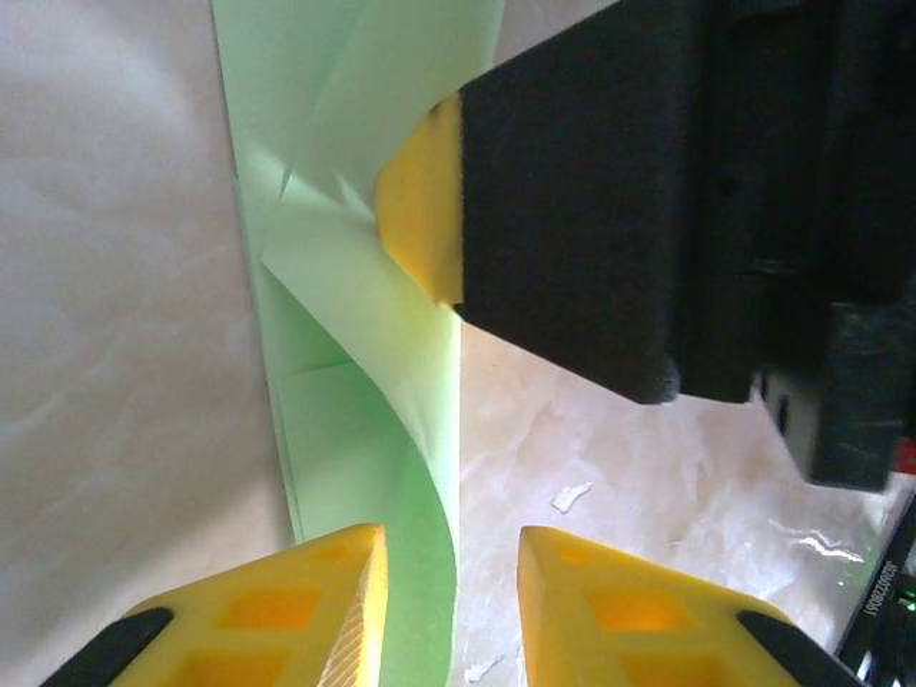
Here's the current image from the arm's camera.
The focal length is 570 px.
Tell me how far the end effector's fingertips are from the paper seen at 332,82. 0.097 m
